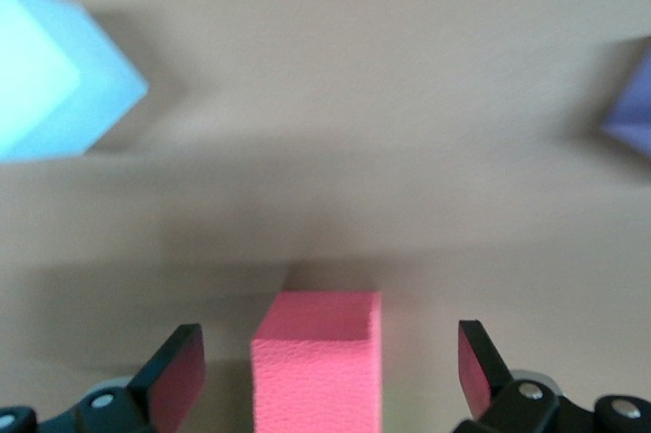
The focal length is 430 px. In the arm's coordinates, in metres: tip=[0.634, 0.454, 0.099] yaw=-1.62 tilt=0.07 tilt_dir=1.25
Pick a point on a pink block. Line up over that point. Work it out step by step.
Pink block: pixel (316, 346)
Spot straight below the gripper: (351, 256)
Offset right in the picture ≈ -0.010 m
Offset up in the picture ≈ -0.021 m
Picture right, in the arm's axes = (cos(yaw), sin(yaw)) = (cos(-1.62), sin(-1.62)) = (-0.049, -0.999)
Picture up, in the arm's axes = (-sin(yaw), cos(yaw)) = (0.999, -0.049)
Move = offset right · picture right + offset up · picture up = -0.010 · (-0.049, -0.999) + (-0.021) · (0.999, -0.049) = (-0.020, 0.011) m
Goal = tip + move = (0.634, 0.454) + (-0.020, 0.011) = (0.614, 0.465) m
Length of the move = √((-0.020)² + 0.011²) = 0.023 m
Lined up before moving (within 0.02 m)? 0.023 ≥ 0.02, so no
